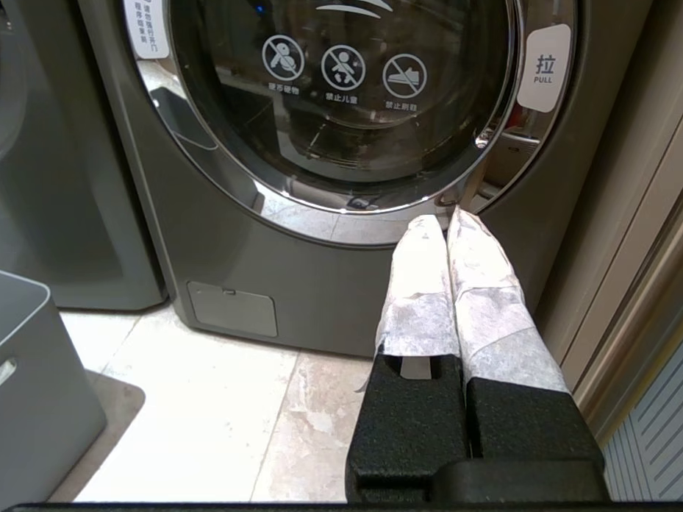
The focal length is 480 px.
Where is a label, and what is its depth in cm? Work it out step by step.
Pixel: (548, 40)
Edges: (537, 110), (551, 27)
Apparent size = sqrt((551 - 537)^2 + (110 - 27)^2) = 84 px
Real size ≈ 9.5 cm
Distance = focal length * real size / apparent size = 480 * 9.5 / 84 = 54.3 cm
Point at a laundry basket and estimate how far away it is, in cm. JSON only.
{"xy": [6, 452], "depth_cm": 58.3}
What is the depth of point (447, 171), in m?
0.66
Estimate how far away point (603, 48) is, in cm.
55.8
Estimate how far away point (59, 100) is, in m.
0.67
